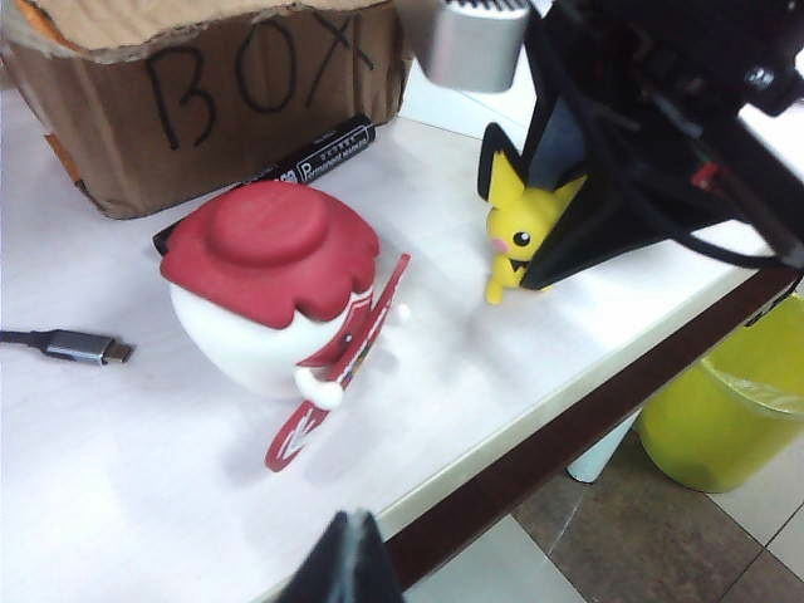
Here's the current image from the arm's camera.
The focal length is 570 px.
[request] Compute the lateral displacement of the paper box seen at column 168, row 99 from the center of the fingertips.
A. right 0.100 metres
B. left 0.100 metres
[reply] B
[request] If the hand keeps moving straight where it points, how far until the fingertips are level with the paper box?
A. 0.108 metres
B. 0.059 metres
C. 0.199 metres
D. 0.032 metres
[reply] C
[request] In the hand cam, gripper up or down to aim squarely at the paper box?
A. down
B. up
[reply] B
